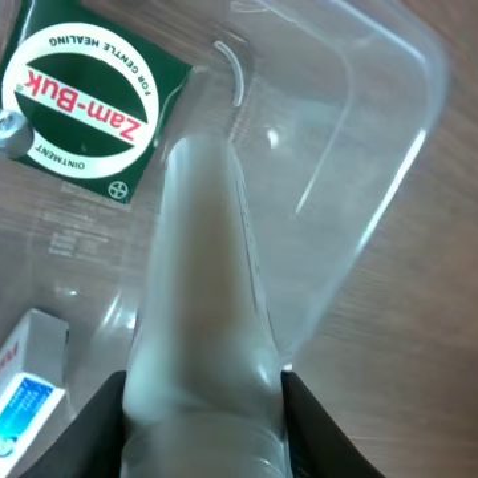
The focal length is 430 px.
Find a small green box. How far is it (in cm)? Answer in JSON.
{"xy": [90, 80], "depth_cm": 15.7}
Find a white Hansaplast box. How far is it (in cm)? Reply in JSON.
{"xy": [19, 391], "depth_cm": 18.2}
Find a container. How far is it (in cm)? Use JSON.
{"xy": [318, 84], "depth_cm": 22.3}
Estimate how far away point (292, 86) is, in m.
0.219
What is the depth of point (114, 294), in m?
0.240
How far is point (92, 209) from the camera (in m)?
0.212
